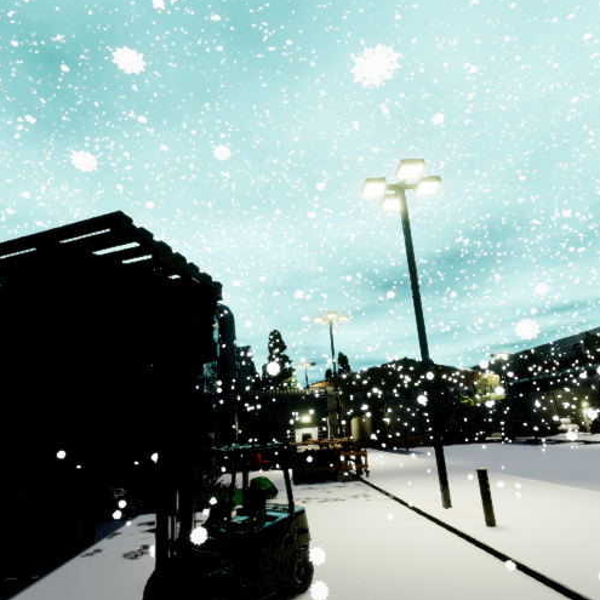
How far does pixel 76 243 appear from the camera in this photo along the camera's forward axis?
3.65m

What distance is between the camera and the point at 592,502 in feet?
32.0

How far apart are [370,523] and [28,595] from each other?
7.31 m

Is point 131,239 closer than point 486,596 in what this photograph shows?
Yes

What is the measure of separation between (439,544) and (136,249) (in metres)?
7.86

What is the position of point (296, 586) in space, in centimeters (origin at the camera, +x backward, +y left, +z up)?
(-544, 6, -432)

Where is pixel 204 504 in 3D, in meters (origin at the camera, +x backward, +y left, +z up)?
(-12.50, 3.28, -7.04)

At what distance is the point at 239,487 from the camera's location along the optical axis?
55.2 feet

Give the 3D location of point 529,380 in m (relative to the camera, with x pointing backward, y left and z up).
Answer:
(-51.95, -30.48, -11.06)

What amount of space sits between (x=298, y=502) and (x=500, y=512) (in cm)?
627

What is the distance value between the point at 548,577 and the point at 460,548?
1.77 m

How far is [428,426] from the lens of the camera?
46.1 metres

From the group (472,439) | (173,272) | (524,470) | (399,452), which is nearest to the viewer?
(173,272)

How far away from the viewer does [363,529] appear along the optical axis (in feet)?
29.3

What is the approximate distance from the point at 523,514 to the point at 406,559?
4.00 metres

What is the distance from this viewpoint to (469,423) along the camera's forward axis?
4176cm

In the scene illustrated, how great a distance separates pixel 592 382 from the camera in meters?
43.5

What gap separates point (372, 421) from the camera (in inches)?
1412

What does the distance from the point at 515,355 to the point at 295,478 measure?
50.3 meters

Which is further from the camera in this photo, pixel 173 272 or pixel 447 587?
pixel 447 587

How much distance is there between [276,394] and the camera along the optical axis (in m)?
26.2

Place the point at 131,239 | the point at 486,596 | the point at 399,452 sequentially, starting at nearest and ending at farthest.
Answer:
the point at 131,239 → the point at 486,596 → the point at 399,452

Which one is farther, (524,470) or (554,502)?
(524,470)
